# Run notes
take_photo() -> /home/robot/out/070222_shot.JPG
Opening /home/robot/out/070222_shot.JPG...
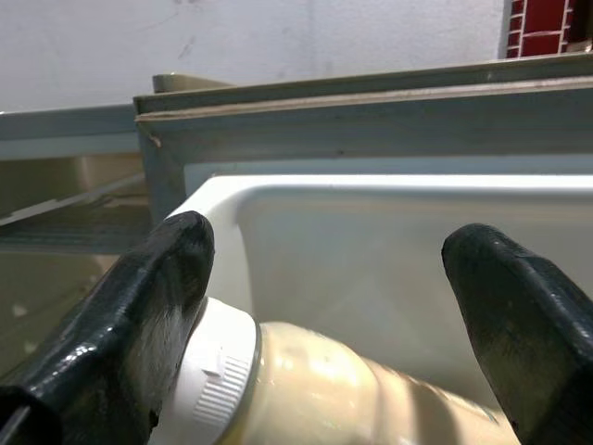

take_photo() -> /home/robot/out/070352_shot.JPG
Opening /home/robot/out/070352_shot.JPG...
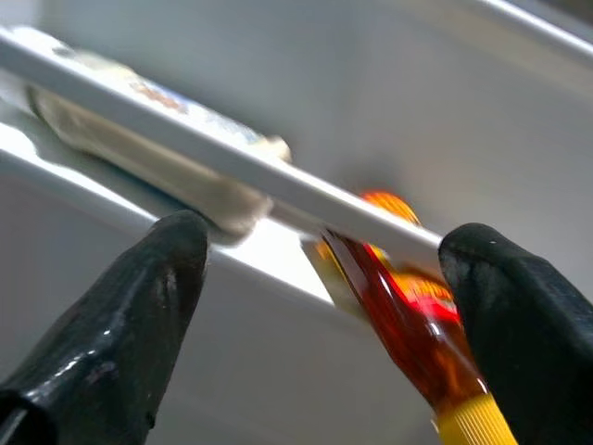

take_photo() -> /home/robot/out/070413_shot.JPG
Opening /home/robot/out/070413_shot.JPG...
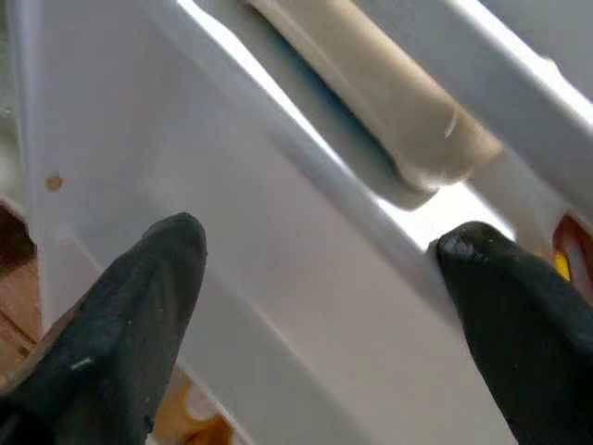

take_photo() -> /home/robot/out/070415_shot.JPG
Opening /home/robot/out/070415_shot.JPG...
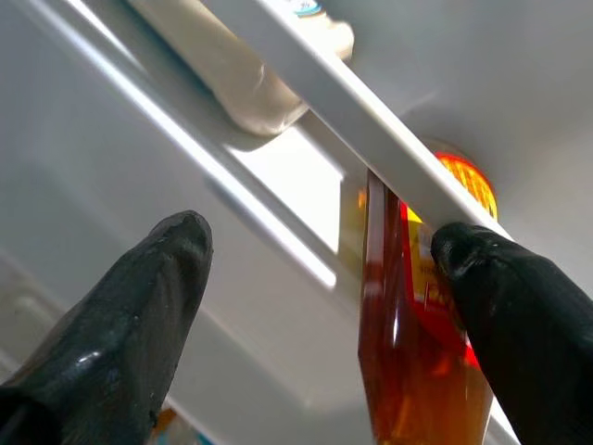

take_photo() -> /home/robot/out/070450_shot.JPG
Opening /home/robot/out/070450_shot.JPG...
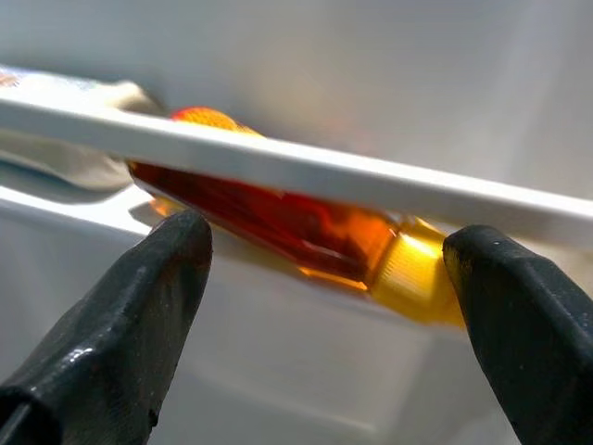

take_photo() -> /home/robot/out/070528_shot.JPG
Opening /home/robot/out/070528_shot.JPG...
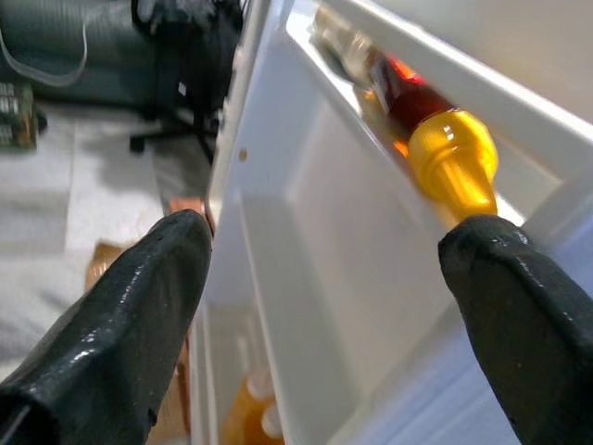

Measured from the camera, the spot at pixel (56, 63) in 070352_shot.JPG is 6 inches away.
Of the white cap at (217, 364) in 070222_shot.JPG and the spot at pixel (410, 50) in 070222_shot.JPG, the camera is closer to the white cap at (217, 364) in 070222_shot.JPG.
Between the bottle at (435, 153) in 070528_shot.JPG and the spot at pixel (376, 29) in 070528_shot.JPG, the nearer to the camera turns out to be the bottle at (435, 153) in 070528_shot.JPG.
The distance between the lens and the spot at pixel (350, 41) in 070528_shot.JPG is 11 inches.
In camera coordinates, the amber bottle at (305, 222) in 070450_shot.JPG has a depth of 5 inches.
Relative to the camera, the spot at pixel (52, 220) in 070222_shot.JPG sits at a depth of 19 inches.
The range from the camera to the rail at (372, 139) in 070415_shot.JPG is 4 inches.
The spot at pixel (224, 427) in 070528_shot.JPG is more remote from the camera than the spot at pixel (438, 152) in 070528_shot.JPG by 12 inches.
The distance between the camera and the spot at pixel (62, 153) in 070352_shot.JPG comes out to 7 inches.
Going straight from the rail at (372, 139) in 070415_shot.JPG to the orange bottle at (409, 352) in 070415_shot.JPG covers 2 inches.
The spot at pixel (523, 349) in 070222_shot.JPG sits 3 inches from the camera.
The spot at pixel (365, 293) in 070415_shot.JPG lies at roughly 5 inches from the camera.
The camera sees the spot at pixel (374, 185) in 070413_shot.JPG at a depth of 4 inches.
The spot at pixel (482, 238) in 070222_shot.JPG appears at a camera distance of 3 inches.
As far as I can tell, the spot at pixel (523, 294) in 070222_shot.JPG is 3 inches from the camera.
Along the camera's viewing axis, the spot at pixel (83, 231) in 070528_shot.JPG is 44 inches out.
